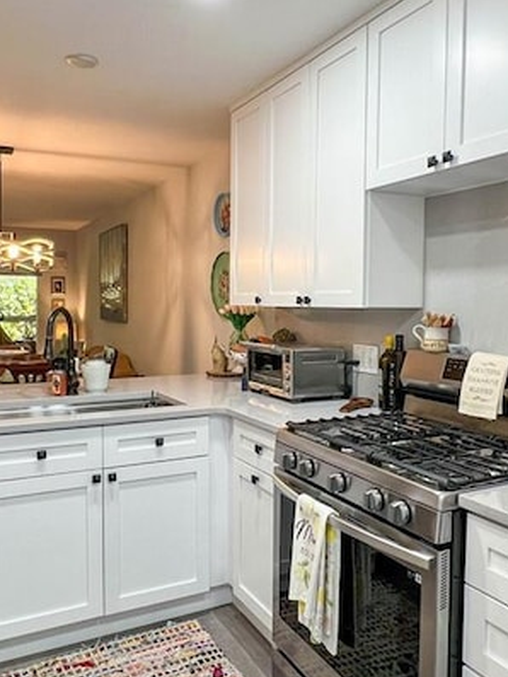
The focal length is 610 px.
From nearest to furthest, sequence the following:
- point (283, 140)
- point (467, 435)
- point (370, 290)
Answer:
1. point (467, 435)
2. point (370, 290)
3. point (283, 140)

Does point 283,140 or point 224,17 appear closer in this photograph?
point 224,17

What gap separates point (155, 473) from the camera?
2.58 metres

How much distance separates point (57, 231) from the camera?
9.38 m

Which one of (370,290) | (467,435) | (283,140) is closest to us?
(467,435)

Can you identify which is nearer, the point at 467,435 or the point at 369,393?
the point at 467,435

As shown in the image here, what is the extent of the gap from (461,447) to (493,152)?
89 cm

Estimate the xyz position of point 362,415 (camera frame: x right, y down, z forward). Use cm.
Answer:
(42, 30, 243)

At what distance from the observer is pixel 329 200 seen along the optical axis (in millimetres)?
2595

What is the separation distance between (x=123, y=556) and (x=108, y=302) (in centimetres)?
527

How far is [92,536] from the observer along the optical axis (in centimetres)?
246

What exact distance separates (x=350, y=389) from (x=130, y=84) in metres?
1.87

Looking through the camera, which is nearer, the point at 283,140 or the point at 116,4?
the point at 116,4

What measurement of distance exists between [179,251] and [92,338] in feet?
12.6

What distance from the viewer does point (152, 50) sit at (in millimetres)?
2664

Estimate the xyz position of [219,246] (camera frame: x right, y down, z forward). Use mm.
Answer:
(-253, -647, 4295)

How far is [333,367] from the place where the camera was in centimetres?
288

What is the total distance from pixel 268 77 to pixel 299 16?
63cm

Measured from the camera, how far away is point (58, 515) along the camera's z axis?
2.39 m

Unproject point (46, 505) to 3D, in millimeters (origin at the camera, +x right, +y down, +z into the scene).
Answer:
(-809, 648, 2367)

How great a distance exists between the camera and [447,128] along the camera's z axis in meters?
1.99

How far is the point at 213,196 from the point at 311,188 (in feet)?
5.85

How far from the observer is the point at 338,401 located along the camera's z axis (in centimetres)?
282
